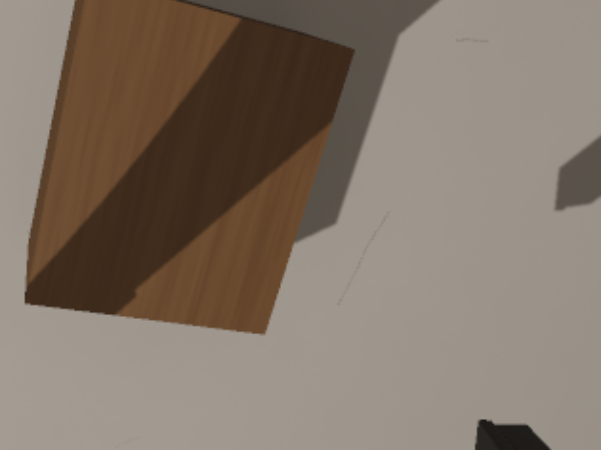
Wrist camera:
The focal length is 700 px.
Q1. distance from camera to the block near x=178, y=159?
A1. ~4.7in

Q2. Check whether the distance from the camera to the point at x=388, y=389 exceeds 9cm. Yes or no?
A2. Yes

